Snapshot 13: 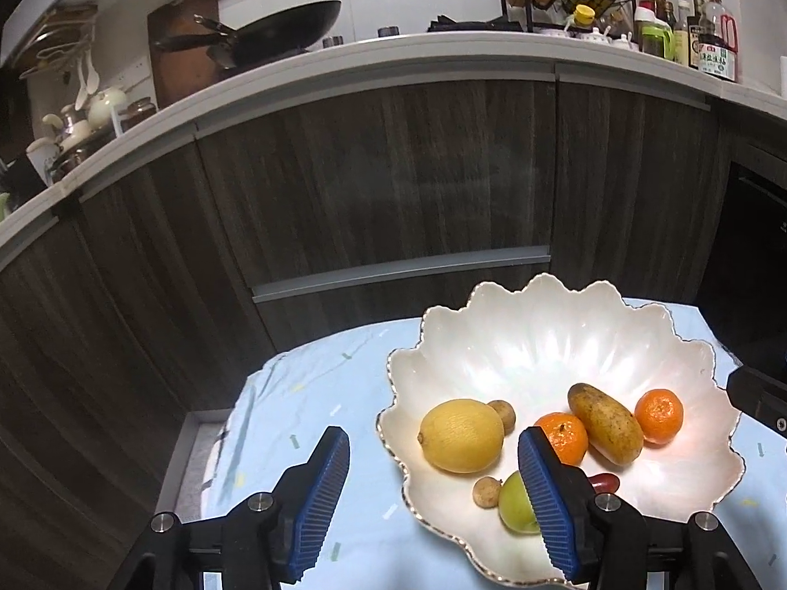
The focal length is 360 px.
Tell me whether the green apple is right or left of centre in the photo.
right
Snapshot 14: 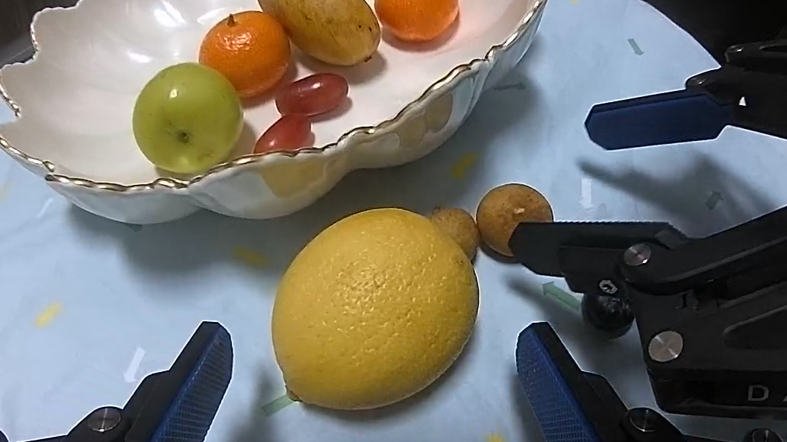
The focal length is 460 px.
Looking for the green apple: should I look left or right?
left
